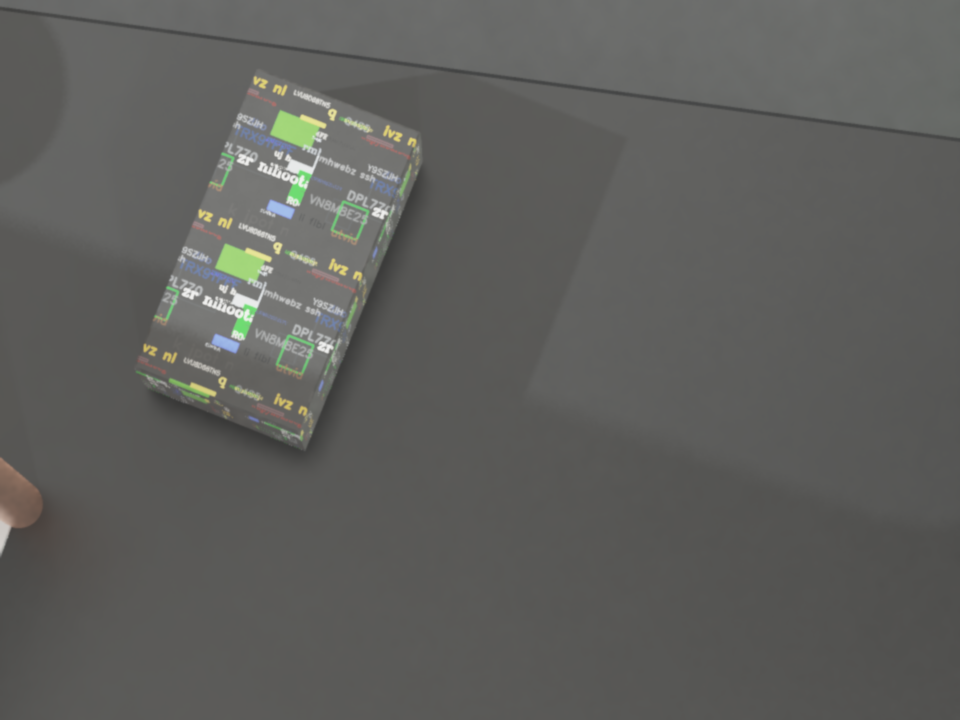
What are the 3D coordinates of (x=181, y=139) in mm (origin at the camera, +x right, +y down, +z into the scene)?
(-123, -91, 1635)

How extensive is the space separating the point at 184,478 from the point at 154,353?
0.267 ft

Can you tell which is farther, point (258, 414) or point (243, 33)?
point (243, 33)

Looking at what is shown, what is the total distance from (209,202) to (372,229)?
0.07 meters

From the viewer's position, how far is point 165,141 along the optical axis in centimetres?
163.5

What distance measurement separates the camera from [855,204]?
5.357 feet

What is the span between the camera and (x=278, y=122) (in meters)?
1.57

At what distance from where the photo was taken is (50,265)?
1.63m

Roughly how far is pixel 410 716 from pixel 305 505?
0.314ft

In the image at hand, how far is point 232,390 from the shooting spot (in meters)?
1.55

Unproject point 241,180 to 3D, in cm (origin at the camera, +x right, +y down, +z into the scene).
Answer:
(-9.4, -7.1, 156.3)

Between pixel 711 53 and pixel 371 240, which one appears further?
pixel 711 53

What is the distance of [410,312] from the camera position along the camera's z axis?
1627 mm

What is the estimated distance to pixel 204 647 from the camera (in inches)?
63.37

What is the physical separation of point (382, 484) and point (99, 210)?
162 mm

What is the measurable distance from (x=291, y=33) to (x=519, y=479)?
27.78 inches

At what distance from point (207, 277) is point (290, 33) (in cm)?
73.0

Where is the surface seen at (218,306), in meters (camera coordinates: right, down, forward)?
(-0.103, -0.021, 1.557)

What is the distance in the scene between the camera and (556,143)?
1.64 m

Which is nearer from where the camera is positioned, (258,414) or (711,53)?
(258,414)

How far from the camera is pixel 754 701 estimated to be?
1608 millimetres
